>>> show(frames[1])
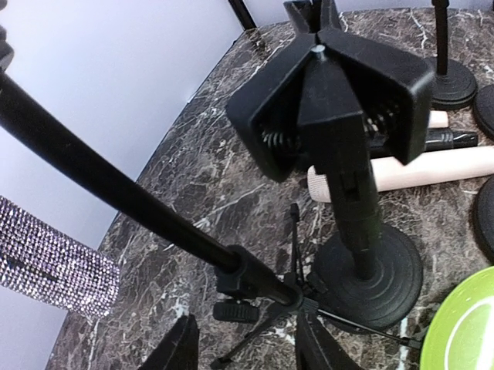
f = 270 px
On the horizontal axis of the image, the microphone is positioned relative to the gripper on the left.
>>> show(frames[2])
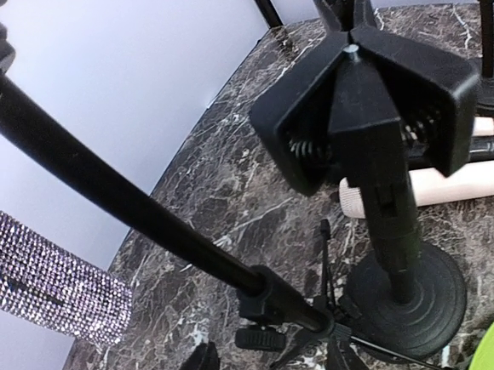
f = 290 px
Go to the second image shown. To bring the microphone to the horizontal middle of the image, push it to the right.
